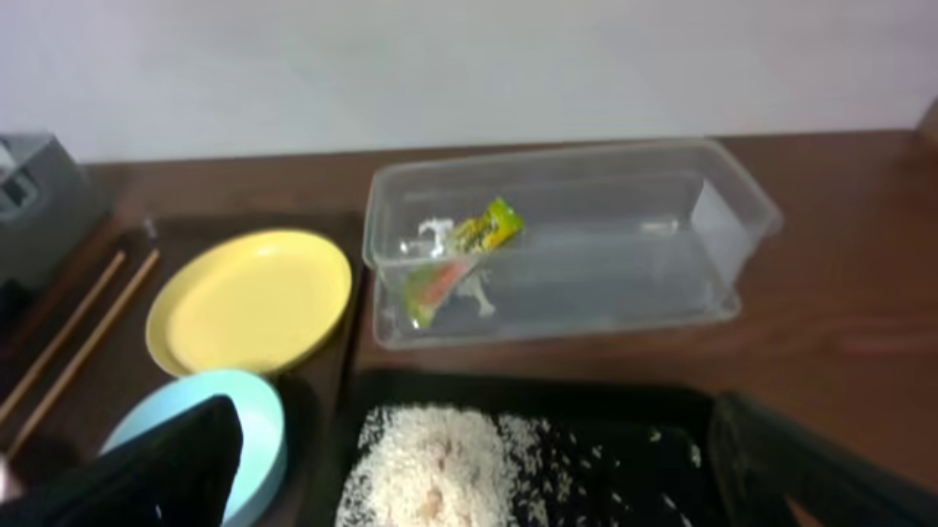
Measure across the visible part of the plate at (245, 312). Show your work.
Actual size ≈ 18.4 cm
Opposite edges: (153, 304), (347, 301)
Apparent size = √((347 − 153)² + (304 − 301)²) = 194 px
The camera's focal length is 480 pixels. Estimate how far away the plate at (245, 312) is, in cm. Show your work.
Distance from the camera = focal length × actual size ÷ apparent size = 480 × 18.4 ÷ 194 = 45.5 cm
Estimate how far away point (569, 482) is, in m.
0.322
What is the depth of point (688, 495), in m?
0.309
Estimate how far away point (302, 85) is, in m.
0.597
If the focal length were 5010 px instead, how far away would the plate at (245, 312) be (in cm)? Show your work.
Distance from the camera = focal length × actual size ÷ apparent size = 5010 × 18.4 ÷ 194 = 475.2 cm
